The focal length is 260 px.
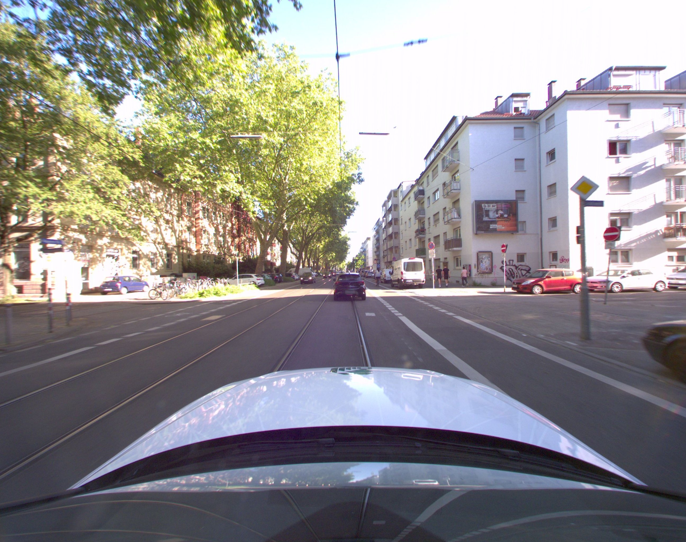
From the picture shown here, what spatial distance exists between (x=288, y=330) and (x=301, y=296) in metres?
9.48

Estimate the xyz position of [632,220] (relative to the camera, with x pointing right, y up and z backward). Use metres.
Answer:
(21.40, 3.65, -19.28)

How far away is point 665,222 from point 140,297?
127 feet

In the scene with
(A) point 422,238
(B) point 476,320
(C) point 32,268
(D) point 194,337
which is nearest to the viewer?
(D) point 194,337

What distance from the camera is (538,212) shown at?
22.1 meters

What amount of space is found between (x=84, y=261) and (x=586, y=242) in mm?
39478

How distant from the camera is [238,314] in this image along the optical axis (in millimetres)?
9583

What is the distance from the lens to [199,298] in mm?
17034

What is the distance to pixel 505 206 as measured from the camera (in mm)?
21714

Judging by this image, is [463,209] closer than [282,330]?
No

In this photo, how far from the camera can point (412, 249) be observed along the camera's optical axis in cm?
4134

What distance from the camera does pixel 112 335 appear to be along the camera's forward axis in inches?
272

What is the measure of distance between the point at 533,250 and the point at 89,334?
91.8ft

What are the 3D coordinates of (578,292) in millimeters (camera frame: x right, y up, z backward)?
(13671, -1362, -15224)

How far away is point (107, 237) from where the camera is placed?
22782mm

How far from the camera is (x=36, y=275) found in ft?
61.5

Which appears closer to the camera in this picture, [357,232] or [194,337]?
[194,337]

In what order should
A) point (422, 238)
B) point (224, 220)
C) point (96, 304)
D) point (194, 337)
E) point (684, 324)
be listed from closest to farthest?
1. point (684, 324)
2. point (194, 337)
3. point (96, 304)
4. point (422, 238)
5. point (224, 220)

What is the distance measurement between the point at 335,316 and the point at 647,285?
19350mm

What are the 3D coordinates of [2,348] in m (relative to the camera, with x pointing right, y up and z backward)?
(-8.23, -1.85, -6.12)

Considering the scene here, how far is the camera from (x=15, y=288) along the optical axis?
16.0m

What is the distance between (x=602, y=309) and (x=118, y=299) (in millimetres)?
25351

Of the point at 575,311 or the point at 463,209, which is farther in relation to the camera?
the point at 463,209
